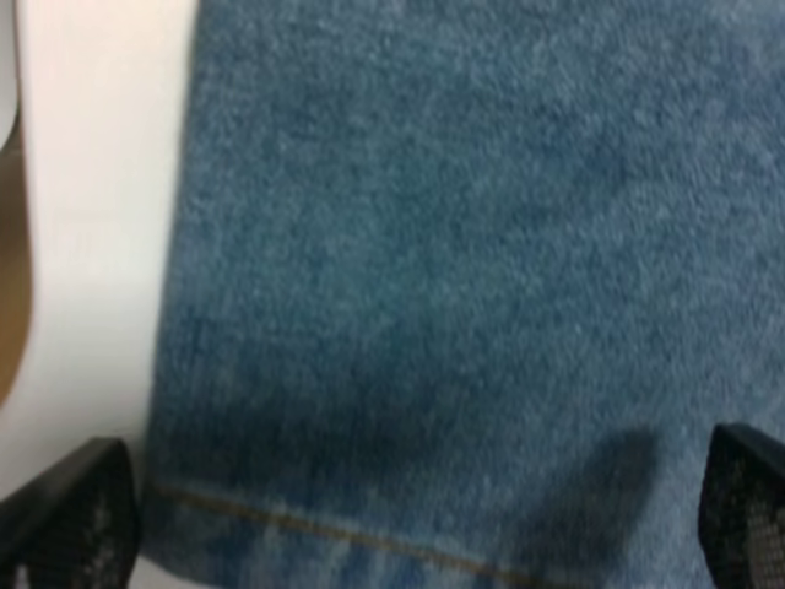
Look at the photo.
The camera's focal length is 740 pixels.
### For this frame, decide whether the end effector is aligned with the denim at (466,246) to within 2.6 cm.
no

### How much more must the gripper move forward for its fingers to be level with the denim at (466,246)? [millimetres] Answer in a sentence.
Depth-wise, along the approach, the denim at (466,246) lies in front of the fingers by 15 mm.

